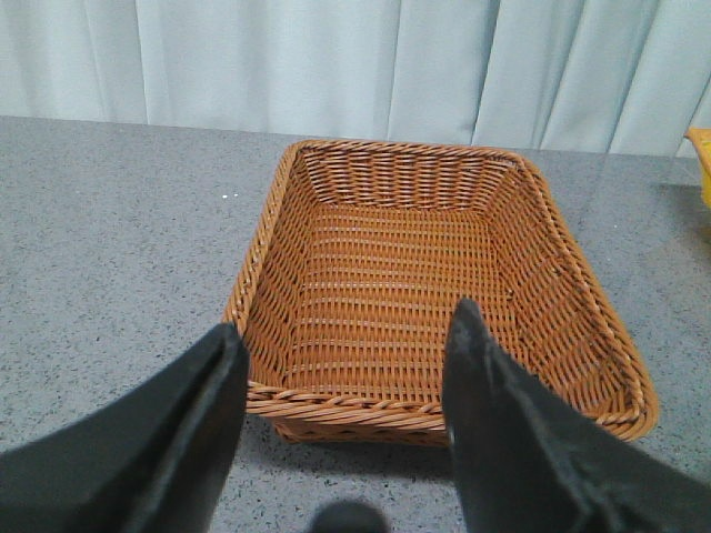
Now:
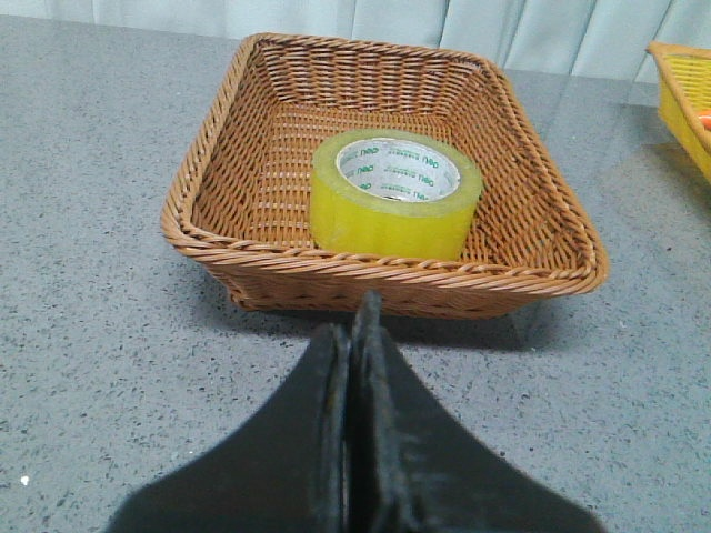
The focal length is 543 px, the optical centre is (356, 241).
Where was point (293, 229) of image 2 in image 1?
[335, 348]
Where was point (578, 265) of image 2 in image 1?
[626, 404]
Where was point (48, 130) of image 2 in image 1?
[105, 243]
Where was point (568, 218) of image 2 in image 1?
[613, 346]
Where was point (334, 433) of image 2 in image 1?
on the gripper
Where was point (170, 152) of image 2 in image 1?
[217, 262]
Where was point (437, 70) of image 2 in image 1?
[472, 168]
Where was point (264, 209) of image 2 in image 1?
[307, 325]
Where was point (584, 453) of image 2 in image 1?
out of view
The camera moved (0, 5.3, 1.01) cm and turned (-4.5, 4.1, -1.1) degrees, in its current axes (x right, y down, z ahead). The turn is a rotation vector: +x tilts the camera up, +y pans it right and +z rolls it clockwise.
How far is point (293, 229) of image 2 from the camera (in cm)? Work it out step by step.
Match in image 1: (335, 348)
Lens distortion: small
With the camera's turn undone = (335, 348) rotated by (4.5, -4.1, 1.1) degrees = (295, 304)
Parallax in y = 304 - 229 = 75 px
Pixels from centre = 304 - 241 = 63 px
Depth = (focal length · move down - pixels from centre · move ahead) / parallax = (543 · 5.3 - 63 · 1.01) / 75 = (2877.9 - 63.63) / 75 = 2814.27 / 75 = 37.5 cm
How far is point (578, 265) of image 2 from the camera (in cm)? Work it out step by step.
Match in image 1: (626, 404)
Lens distortion: small
With the camera's turn undone = (626, 404) rotated by (4.5, -4.1, 1.1) degrees = (572, 359)
Parallax in y = 359 - 265 = 94 px
Pixels from centre = 359 - 241 = 118 px
Depth = (focal length · move down - pixels from centre · move ahead) / parallax = (543 · 5.3 - 118 · 1.01) / 94 = (2877.9 - 119.18) / 94 = 2758.72 / 94 = 29.3 cm
